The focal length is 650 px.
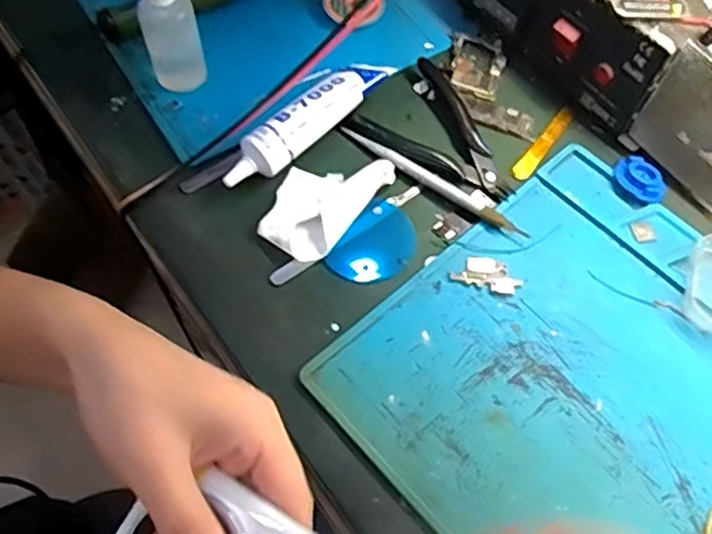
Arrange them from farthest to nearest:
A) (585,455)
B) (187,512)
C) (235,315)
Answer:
(235,315), (585,455), (187,512)

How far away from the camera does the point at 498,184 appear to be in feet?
1.415

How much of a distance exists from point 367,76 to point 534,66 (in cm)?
12.6

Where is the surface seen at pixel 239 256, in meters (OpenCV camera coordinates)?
(-0.072, -0.006, 0.402)

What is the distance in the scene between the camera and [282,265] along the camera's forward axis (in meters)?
0.399

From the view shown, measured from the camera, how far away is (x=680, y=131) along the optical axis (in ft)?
1.390

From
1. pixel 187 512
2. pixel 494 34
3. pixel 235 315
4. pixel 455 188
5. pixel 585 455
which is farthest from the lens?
pixel 494 34

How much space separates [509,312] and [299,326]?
0.408ft

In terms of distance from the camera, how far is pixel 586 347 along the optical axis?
1.241ft

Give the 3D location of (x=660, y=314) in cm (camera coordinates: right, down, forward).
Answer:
(18.1, 2.8, 38.9)

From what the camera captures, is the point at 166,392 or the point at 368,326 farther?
the point at 368,326

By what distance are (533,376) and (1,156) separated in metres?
1.151

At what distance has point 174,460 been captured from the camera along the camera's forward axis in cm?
26.0

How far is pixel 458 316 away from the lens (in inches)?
15.16

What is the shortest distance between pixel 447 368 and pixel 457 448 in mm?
45

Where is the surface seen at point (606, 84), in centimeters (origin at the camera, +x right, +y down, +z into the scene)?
(16.2, -11.7, 42.4)

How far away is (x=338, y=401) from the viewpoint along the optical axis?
0.359 meters

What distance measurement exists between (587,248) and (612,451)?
12.6cm

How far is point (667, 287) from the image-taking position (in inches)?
15.61

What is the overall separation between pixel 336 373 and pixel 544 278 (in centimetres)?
14.1

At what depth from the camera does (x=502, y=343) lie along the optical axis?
0.377 metres

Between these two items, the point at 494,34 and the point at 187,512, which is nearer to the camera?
the point at 187,512

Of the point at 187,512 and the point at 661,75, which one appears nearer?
the point at 187,512
